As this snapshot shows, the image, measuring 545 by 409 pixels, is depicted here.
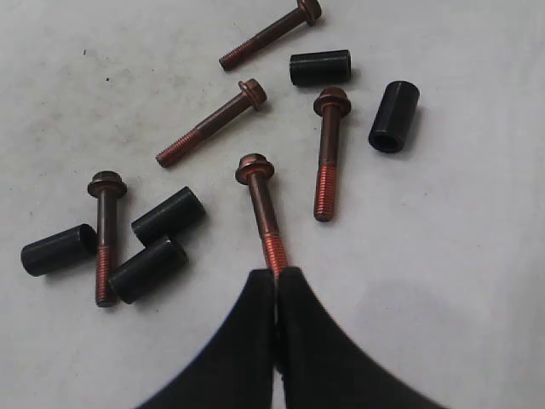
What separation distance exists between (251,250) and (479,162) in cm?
11.4

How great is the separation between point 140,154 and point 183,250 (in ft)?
0.247

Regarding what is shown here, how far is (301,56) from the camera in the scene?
0.236 metres

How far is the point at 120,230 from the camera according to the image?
0.218 metres

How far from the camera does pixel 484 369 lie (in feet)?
0.503

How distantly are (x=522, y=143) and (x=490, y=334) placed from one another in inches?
3.62

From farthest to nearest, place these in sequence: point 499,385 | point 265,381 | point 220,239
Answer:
point 220,239, point 499,385, point 265,381

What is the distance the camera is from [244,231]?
0.667 feet

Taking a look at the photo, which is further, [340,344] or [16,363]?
[16,363]

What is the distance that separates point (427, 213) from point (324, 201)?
4.6cm

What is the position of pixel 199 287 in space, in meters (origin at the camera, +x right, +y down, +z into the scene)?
(-0.035, 0.046, 0.193)

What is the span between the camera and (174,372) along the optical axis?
6.91 inches

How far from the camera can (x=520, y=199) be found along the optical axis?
18.4 cm

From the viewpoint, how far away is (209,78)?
0.872 ft

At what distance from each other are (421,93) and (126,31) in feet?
0.708

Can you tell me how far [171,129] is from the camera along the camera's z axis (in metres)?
0.249

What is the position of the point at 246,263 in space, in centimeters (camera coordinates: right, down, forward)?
(-1.3, 3.6, 19.4)

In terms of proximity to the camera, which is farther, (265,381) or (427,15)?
(427,15)

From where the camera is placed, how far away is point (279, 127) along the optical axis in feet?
0.765

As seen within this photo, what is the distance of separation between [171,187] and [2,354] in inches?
4.29

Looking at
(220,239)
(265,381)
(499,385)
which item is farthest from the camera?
(220,239)

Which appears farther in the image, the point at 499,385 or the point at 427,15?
the point at 427,15

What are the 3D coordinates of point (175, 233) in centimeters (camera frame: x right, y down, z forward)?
(-4.9, 2.3, 20.5)
